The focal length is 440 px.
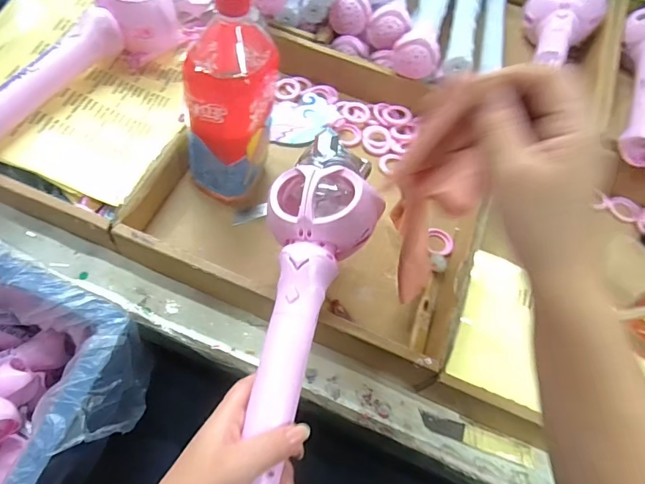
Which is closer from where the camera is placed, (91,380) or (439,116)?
(439,116)

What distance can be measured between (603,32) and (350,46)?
0.39m

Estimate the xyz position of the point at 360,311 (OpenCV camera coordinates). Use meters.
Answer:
(0.038, 0.077, 0.477)

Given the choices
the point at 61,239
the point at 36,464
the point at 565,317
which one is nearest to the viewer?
the point at 565,317

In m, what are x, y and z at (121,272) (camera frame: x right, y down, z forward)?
(-0.219, 0.033, 0.449)

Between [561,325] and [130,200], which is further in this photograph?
[130,200]

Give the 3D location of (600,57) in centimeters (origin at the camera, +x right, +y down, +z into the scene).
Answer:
(38.4, -25.5, 71.2)

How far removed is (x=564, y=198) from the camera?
0.867 ft

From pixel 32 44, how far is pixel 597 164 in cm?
60.0

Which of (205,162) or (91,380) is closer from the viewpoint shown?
(91,380)

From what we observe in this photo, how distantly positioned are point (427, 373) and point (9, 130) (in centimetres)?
49.4

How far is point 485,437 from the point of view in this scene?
0.43 meters

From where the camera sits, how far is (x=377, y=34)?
2.045 ft

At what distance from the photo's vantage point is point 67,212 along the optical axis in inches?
16.30

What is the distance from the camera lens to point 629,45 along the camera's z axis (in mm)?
738

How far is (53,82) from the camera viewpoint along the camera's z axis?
1.539 ft

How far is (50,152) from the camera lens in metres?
0.46

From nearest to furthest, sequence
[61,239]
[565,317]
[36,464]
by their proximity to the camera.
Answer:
[565,317] → [36,464] → [61,239]

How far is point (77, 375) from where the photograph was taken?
1.207 feet

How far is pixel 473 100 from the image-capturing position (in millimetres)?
285

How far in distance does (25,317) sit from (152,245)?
0.526 feet

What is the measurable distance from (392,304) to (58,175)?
15.25 inches

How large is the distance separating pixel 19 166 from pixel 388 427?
470 millimetres
